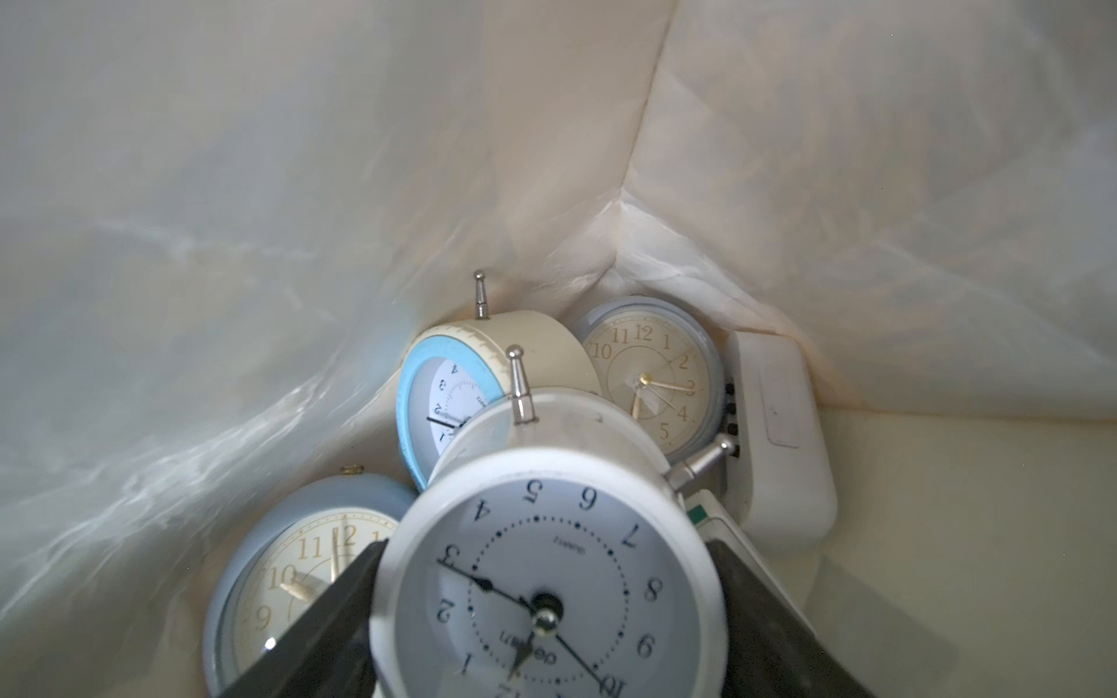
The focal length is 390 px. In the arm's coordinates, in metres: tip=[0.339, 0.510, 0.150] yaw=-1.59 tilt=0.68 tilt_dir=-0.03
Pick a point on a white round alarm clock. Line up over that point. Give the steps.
White round alarm clock: at (543, 580)
Spot straight below the gripper: (550, 564)
Offset right in the picture ≈ -0.001 m
Offset up in the picture ≈ 0.001 m
Picture right, in the arm's axes = (cos(yaw), sin(yaw)) = (cos(-1.59), sin(-1.59)) = (-0.019, -1.000)
Picture up, in the arm's axes = (-sin(yaw), cos(yaw)) = (1.000, -0.019)
Move = offset right × picture right + offset up × picture up = -0.001 × (-0.019, -1.000) + 0.001 × (1.000, -0.019) = (0.001, 0.001) m
Goal = tip + move = (0.339, 0.510) + (0.001, 0.001) = (0.340, 0.511) m
Length of the move = √(0.001² + 0.001²) = 0.001 m
Already lined up (within 0.02 m)? 0.001 < 0.02, so yes
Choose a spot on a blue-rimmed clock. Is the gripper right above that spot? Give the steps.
Blue-rimmed clock: at (436, 398)
Spot straight below the gripper: (550, 564)
Offset right in the picture ≈ -0.048 m
Offset up in the picture ≈ 0.043 m
Picture right, in the arm's axes = (cos(yaw), sin(yaw)) = (cos(-1.59), sin(-1.59)) = (-0.019, -1.000)
Picture up, in the arm's axes = (-sin(yaw), cos(yaw)) = (1.000, -0.019)
Move = offset right × picture right + offset up × picture up = -0.048 × (-0.019, -1.000) + 0.043 × (1.000, -0.019) = (0.044, 0.047) m
Goal = tip + move = (0.339, 0.510) + (0.044, 0.047) = (0.383, 0.557) m
Length of the move = √(0.044² + 0.047²) = 0.064 m
Lined up (within 0.02 m)? 0.064 ≥ 0.02, so no
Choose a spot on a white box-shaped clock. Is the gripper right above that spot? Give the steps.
White box-shaped clock: at (779, 436)
Spot straight below the gripper: (550, 564)
Offset right in the picture ≈ 0.097 m
Offset up in the picture ≈ 0.029 m
Picture right, in the arm's axes = (cos(yaw), sin(yaw)) = (cos(-1.59), sin(-1.59)) = (-0.019, -1.000)
Picture up, in the arm's axes = (-sin(yaw), cos(yaw)) = (1.000, -0.019)
Move = offset right × picture right + offset up × picture up = 0.097 × (-0.019, -1.000) + 0.029 × (1.000, -0.019) = (0.027, -0.098) m
Goal = tip + move = (0.339, 0.510) + (0.027, -0.098) = (0.366, 0.412) m
Length of the move = √(0.027² + (-0.098)²) = 0.102 m
Lined up (within 0.02 m)? 0.102 ≥ 0.02, so no
